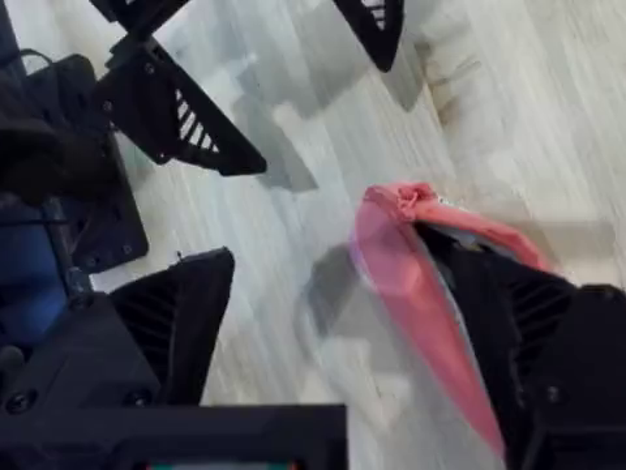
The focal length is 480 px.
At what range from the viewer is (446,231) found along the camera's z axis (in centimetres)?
30.7

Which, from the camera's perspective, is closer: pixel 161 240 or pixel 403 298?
pixel 403 298

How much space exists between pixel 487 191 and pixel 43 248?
1.550 m

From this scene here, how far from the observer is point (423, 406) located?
40.0 cm

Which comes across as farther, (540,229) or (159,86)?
(540,229)

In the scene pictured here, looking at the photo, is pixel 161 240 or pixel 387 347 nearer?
pixel 387 347

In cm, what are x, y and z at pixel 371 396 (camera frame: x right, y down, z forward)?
(5.0, 13.9, 41.1)

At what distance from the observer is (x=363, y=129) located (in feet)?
1.323

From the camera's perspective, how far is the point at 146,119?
0.259 metres

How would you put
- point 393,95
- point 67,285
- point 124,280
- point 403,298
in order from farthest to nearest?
point 67,285, point 124,280, point 393,95, point 403,298

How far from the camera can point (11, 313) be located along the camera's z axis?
5.269 feet

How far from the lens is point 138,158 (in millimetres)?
458

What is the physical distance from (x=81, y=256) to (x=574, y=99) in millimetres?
454

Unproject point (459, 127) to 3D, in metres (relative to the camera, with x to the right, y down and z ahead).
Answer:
(0.120, -0.088, 0.383)

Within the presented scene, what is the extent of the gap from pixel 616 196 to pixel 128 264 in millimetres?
428

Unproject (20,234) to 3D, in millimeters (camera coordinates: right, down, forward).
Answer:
(-936, -3, 1584)

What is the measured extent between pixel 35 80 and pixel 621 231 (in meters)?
0.535

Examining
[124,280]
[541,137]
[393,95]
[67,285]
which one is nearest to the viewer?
[541,137]

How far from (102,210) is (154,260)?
6.7cm

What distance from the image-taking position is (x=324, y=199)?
1.360 ft

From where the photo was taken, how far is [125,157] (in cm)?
46.2

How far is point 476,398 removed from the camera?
31.7 cm

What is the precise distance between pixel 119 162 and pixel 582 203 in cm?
40.7
